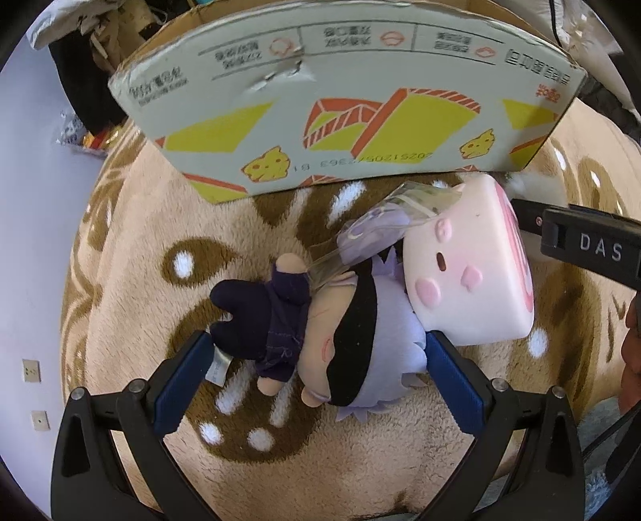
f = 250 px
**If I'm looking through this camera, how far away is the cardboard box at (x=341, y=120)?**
99 millimeters

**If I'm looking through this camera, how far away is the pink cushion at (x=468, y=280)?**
80 millimeters

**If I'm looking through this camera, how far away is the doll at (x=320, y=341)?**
104 millimeters

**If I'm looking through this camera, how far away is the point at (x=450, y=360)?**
80 millimeters

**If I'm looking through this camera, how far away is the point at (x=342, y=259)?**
118 millimeters

